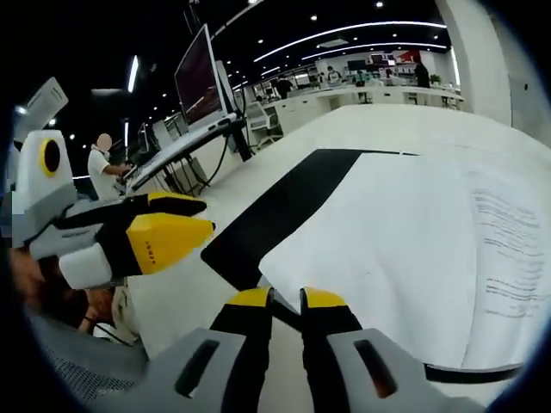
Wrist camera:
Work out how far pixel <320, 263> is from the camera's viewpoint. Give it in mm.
It's 155 mm away.

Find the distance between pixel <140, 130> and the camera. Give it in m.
It's roughly 0.922 m from the lens.

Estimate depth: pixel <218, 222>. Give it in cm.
Looks like 27.2 cm.

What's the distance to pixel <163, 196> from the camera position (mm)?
Pixel <163, 196> sits about 114 mm away.

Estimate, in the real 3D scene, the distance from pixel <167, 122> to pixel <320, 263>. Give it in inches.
It's about 237.0 in.

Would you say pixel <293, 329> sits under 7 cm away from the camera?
Nope.

